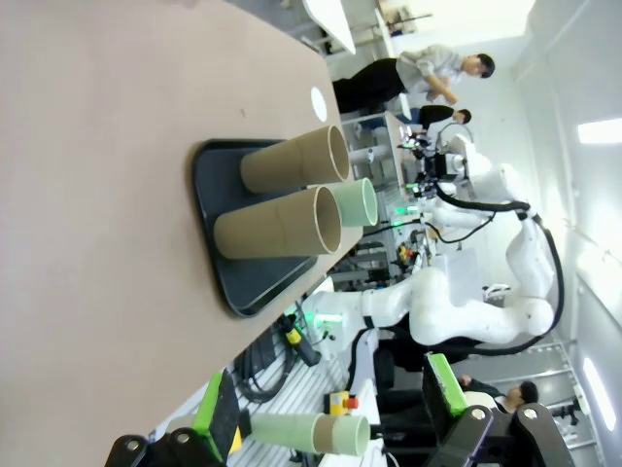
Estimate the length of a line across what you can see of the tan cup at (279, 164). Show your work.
Actual size ≈ 16.9 cm
Endpoints: (241, 172), (347, 151)
Apparent size = sqrt((347 - 241)^2 + (172 - 151)^2) = 108 px
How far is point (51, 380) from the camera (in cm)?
23.3
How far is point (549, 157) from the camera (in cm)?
362.5
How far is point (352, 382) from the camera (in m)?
1.162
